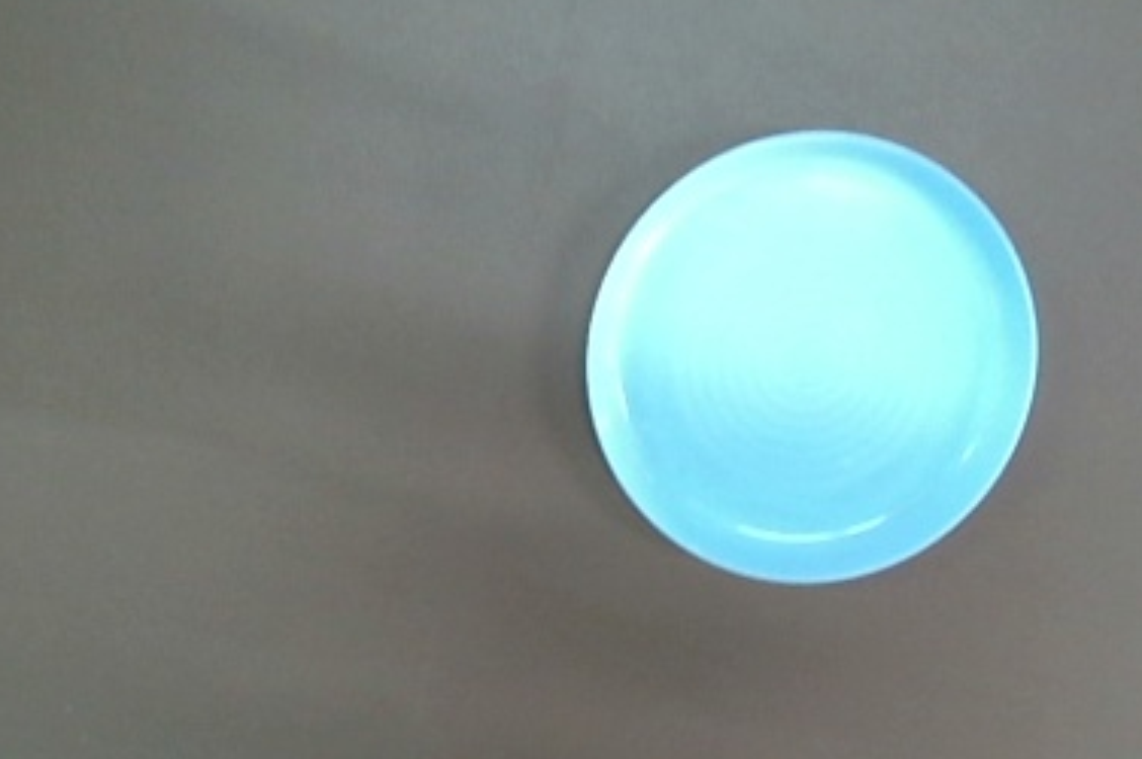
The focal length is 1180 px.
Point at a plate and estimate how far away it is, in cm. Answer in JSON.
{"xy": [815, 353], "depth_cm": 49.6}
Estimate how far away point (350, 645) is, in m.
0.54
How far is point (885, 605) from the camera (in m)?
0.54
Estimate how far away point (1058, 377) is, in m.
0.50
